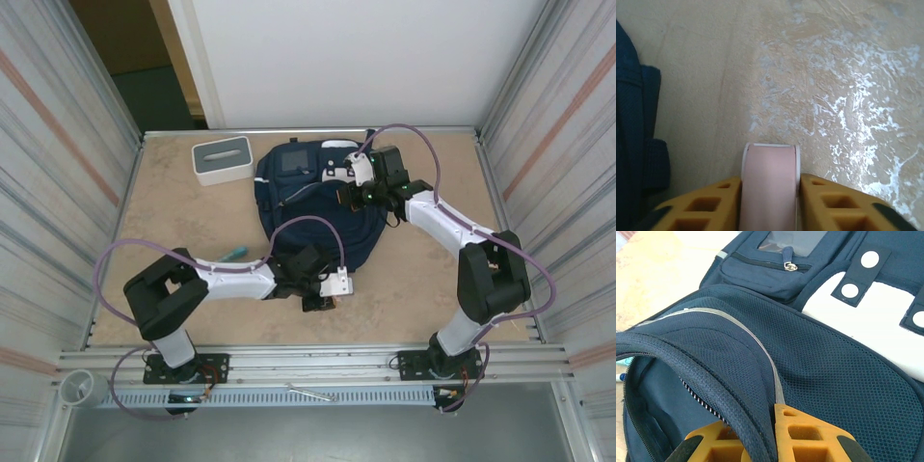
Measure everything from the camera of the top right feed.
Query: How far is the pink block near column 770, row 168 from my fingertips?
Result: Approximately 0.6in.
